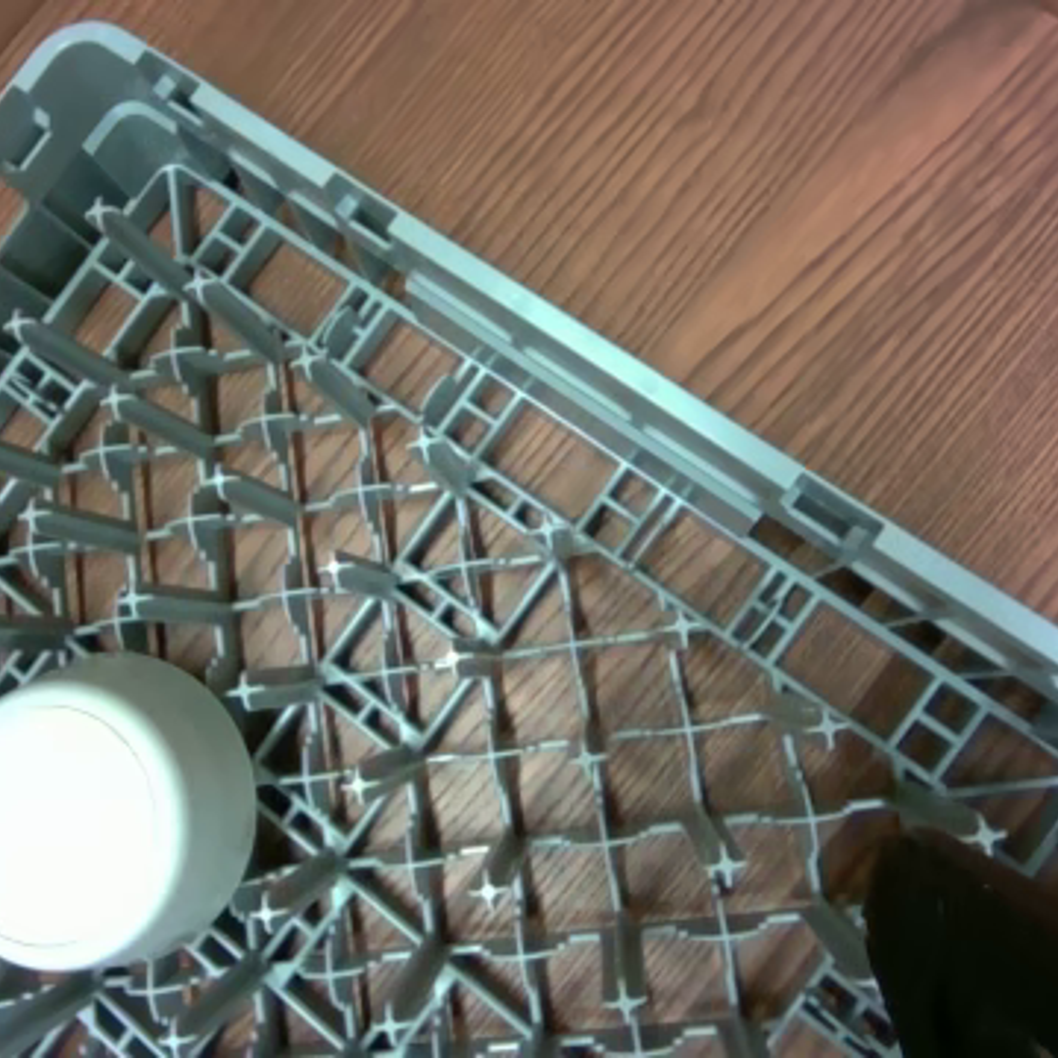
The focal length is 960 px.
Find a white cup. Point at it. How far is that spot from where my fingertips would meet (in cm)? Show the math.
Where the fingertips would meet: at (419, 875), depth ~ 9.5 cm
White cup: at (92, 794), depth ~ 32.5 cm
Forward = object depth - fingertip depth = 32.5 - 9.5 = 23.0 cm
Right of the fingertips ~ -11.2 cm
Down from the fingertips ~ 5.7 cm
Straight-line distance = sqrt(forward**2 + right**2 + down**2) = sqrt(23.0**2 + (-11.2)**2 + 5.7**2) = 26.2 cm
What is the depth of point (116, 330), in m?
0.447
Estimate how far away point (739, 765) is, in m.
0.372
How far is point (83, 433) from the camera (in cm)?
44.1
